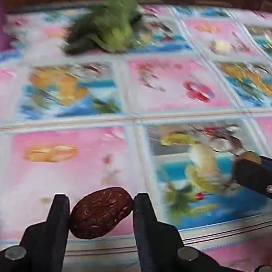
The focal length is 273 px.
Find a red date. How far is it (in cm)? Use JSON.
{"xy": [101, 212], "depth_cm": 11.3}
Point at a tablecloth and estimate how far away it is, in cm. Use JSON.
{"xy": [191, 91], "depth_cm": 34.3}
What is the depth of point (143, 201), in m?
0.114
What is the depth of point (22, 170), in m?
0.256
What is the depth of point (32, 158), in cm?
26.6
